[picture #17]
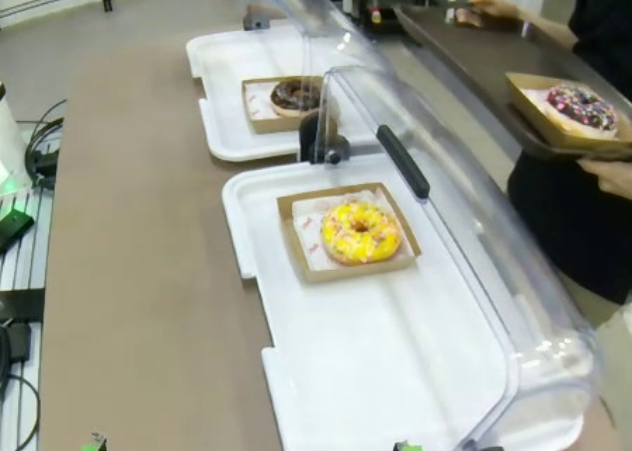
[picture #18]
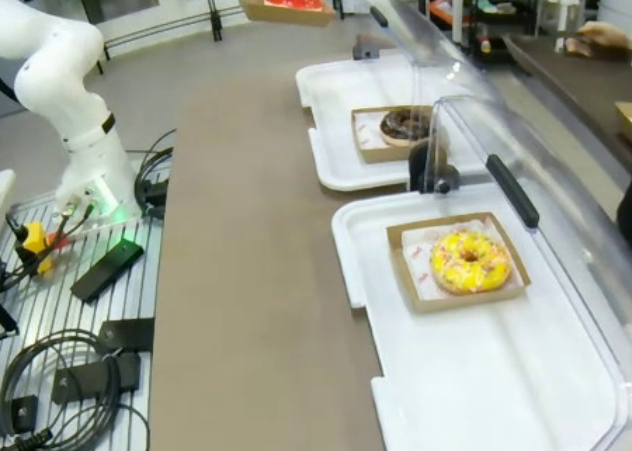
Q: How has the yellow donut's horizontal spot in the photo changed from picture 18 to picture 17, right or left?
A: left
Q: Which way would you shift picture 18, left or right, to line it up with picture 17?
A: left
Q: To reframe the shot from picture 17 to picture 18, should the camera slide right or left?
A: left
